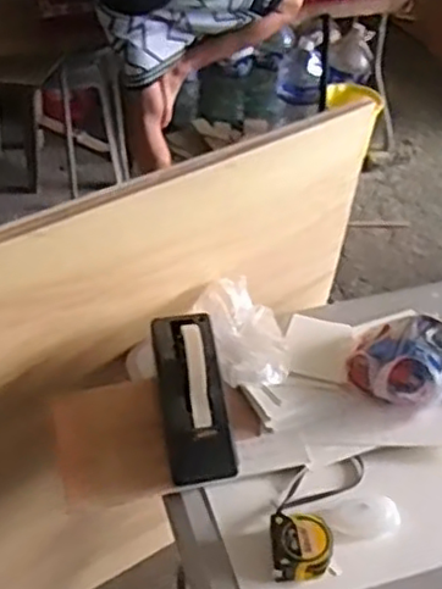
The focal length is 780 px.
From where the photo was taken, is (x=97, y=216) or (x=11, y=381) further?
(x=11, y=381)

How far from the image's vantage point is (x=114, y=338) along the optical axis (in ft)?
3.44

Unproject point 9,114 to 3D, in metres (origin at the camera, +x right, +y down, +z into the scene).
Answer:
(-0.721, -0.614, 2.670)

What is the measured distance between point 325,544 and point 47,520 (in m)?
0.57

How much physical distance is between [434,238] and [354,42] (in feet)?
2.60

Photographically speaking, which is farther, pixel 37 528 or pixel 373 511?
pixel 37 528

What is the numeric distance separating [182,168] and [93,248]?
149 millimetres

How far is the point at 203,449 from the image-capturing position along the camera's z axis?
2.820ft

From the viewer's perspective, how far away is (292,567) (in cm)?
80.2

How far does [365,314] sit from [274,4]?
4.122ft

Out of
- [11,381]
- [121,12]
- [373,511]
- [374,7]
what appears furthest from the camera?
[374,7]

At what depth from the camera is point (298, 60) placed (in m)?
2.75

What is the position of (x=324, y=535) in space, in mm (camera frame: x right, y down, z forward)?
(111, 261, 828)

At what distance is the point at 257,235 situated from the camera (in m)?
1.11

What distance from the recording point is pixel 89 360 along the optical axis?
1042 mm

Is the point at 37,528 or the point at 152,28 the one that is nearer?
the point at 37,528

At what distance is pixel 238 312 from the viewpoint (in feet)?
3.49

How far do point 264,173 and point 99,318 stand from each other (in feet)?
0.95

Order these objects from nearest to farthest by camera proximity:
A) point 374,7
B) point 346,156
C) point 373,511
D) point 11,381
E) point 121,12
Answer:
point 373,511 → point 11,381 → point 346,156 → point 121,12 → point 374,7

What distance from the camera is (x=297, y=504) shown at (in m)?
0.88

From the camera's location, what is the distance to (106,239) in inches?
36.25

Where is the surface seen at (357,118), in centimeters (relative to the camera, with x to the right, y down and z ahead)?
(18.8, -24.3, 108.3)

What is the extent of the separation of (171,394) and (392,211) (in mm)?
1846
